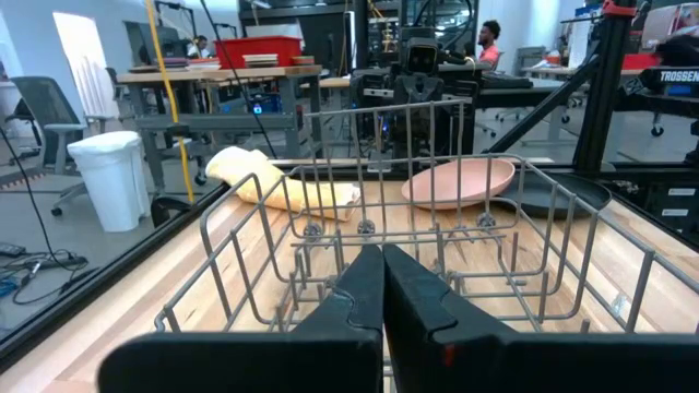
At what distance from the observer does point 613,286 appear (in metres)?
0.39

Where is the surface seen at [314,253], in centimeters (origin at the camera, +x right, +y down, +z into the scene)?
(-5.3, 7.4, 48.6)

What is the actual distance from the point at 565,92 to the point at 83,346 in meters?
0.84

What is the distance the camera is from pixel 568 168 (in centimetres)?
76.2

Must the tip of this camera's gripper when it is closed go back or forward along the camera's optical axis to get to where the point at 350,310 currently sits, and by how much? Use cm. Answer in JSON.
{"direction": "back", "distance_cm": 4.5}

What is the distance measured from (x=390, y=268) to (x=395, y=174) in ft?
2.28

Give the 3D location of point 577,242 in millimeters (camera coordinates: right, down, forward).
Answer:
(310, 59, 484)

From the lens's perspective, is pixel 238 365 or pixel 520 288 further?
pixel 520 288

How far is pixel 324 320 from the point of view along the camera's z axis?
6.2 centimetres

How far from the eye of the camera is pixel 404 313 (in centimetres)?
7.6

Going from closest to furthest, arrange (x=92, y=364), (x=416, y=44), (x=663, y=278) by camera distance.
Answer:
(x=92, y=364)
(x=663, y=278)
(x=416, y=44)

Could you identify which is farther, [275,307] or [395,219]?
[395,219]

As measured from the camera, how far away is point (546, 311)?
35.5cm

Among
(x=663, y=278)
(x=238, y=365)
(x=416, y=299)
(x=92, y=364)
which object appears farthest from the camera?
(x=663, y=278)

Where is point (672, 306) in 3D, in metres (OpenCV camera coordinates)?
(0.323, 0.107, 0.354)

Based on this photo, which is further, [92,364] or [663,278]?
[663,278]

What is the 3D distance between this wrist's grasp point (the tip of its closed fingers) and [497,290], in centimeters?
33.0

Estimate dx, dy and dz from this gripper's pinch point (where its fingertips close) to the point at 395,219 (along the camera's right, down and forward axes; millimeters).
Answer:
(60, 13, 464)

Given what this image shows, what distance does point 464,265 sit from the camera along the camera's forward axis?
17.32 inches

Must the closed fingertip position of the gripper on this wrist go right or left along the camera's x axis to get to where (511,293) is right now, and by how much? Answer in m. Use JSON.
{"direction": "right", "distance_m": 0.165}

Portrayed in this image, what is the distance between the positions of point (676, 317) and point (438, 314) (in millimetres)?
416

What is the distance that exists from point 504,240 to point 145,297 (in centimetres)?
46.4

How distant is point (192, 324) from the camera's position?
362mm

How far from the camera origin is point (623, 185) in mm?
732

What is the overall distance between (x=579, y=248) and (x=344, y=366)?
53.1 cm

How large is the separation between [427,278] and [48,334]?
45.0cm

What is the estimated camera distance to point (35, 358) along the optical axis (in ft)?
1.07
